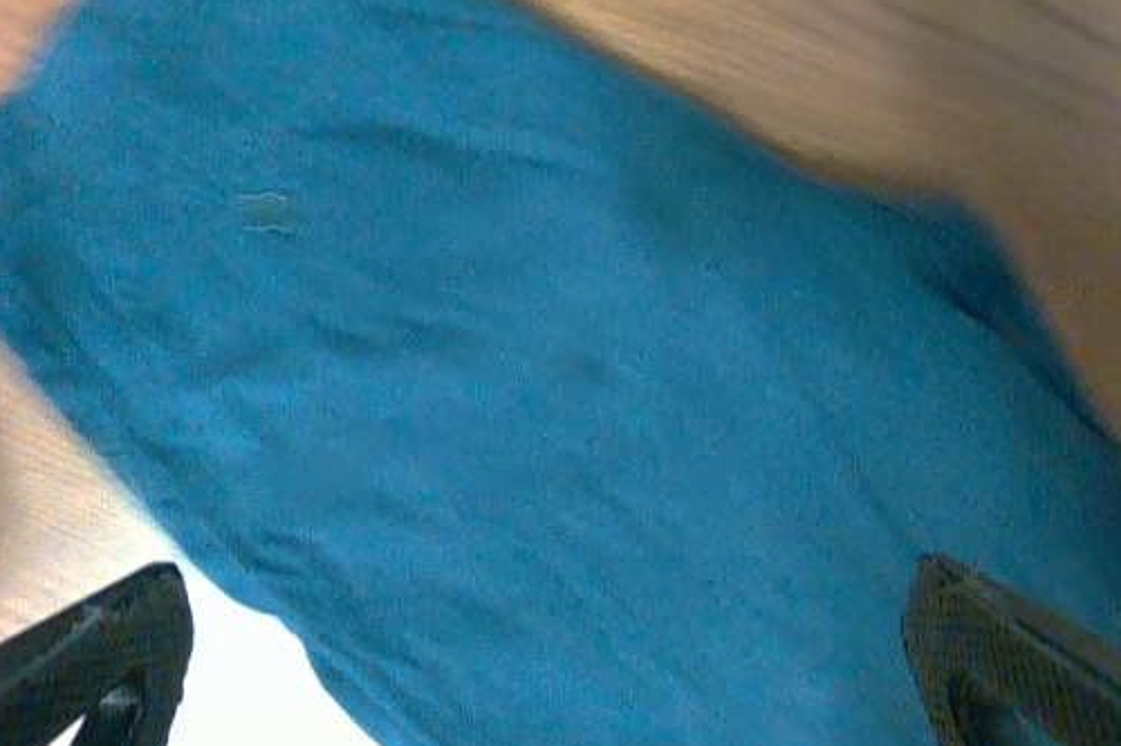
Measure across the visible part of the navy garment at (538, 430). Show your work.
Real span ≈ 28.1 cm
Edges: (314, 659), (794, 172)
Span in pixels = √((794 − 314)² + (659 − 172)²) = 684 px
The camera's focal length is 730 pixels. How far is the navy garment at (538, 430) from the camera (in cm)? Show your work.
Distance from the camera = focal length × real span ÷ span in pixels = 730 × 28.1 ÷ 684 = 30.0 cm
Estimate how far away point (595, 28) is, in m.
0.303
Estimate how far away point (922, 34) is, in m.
0.298
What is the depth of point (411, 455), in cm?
29.3
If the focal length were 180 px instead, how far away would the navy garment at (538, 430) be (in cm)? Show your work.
Distance from the camera = focal length × real span ÷ span in pixels = 180 × 28.1 ÷ 684 = 7.4 cm
